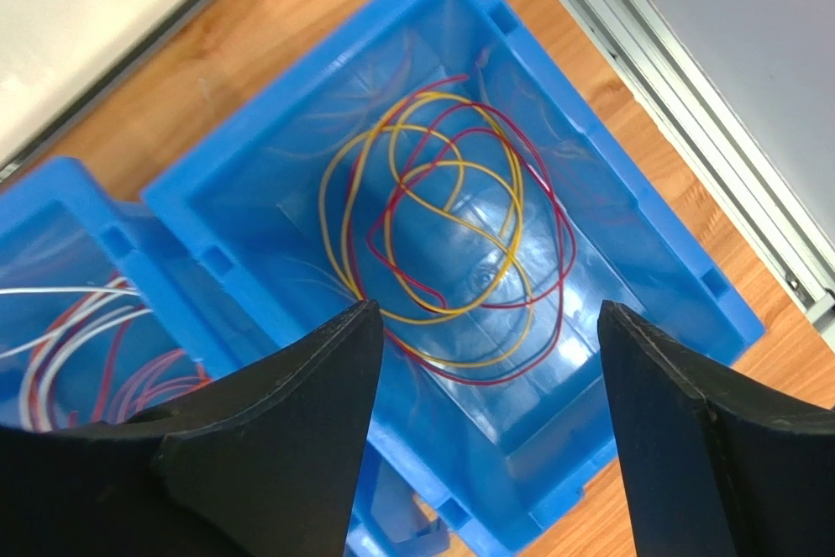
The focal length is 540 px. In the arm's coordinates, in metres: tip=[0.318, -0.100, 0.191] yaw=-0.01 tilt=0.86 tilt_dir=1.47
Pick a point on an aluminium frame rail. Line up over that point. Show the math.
Aluminium frame rail: at (718, 117)
Where the gripper would land: (463, 274)
Offset right in the image ≈ 0.178 m
Offset up in the image ≈ 0.104 m
Image right, in the arm's axes = (cos(yaw), sin(yaw)) = (cos(-0.01), sin(-0.01)) = (1.000, -0.010)
Image up, in the arm's axes = (-sin(yaw), cos(yaw)) = (0.010, 1.000)
Move = offset right × image right + offset up × image up = 0.178 × (1.000, -0.010) + 0.104 × (0.010, 1.000) = (0.179, 0.102) m
New position = tip + move = (0.318, -0.100) + (0.179, 0.102) = (0.497, 0.002) m
Length of the move = √(0.179² + 0.102²) = 0.206 m
Lined up already (within 0.02 m)? 0.206 ≥ 0.02, so no
